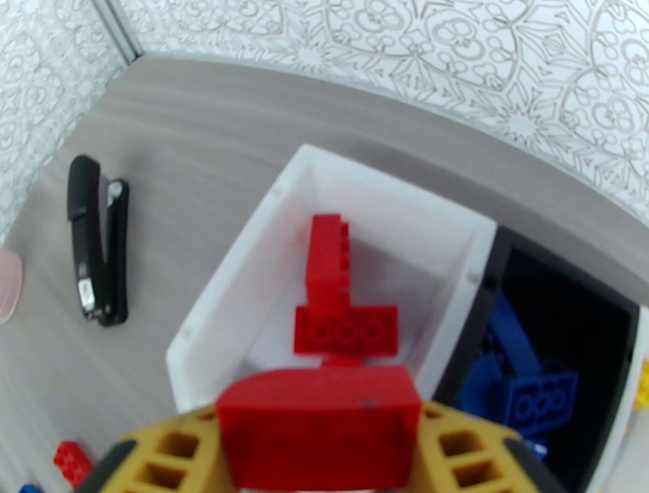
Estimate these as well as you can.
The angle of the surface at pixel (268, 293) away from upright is 1°.
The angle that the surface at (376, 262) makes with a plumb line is 87°.
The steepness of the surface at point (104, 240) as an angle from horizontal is 79°.
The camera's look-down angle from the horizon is 66°.
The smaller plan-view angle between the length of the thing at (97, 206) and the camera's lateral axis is 75°.
